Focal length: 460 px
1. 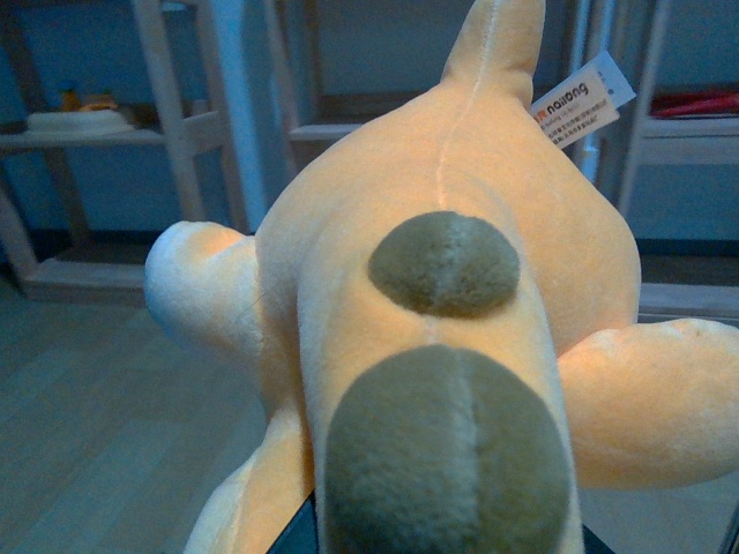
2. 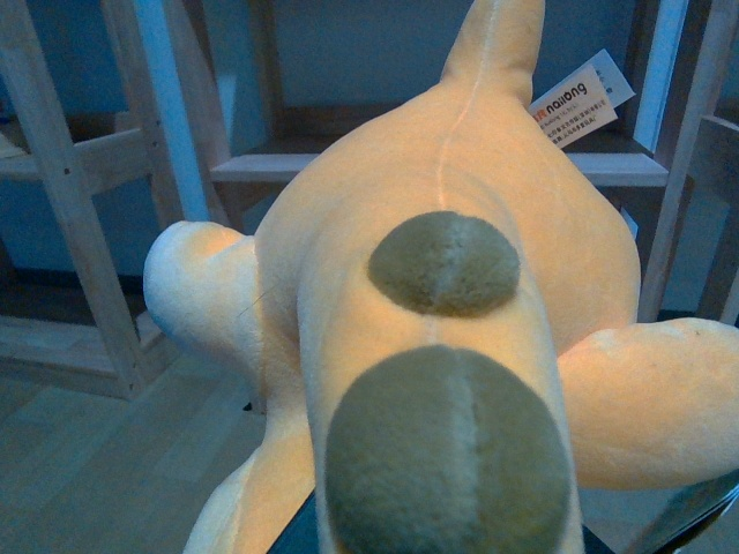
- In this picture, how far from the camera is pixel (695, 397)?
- 4 in
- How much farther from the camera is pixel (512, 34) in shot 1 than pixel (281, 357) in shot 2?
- 1 in
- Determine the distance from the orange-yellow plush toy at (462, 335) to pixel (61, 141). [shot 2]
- 36 in
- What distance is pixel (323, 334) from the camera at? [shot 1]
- 3 in
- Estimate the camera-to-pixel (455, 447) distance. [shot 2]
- 2 in
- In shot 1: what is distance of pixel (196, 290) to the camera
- 5 in
